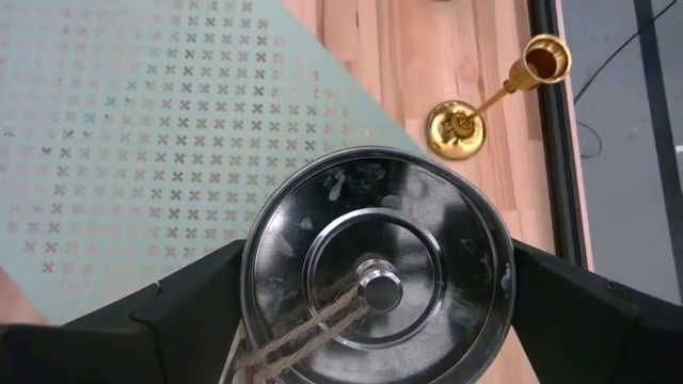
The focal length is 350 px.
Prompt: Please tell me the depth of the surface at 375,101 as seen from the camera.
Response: 9 in

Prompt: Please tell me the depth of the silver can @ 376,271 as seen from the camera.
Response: 4 in

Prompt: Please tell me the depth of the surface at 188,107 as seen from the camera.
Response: 9 in

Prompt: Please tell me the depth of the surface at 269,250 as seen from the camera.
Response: 4 in

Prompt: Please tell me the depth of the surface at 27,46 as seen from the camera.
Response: 8 in

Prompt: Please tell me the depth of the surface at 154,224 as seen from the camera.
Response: 8 in

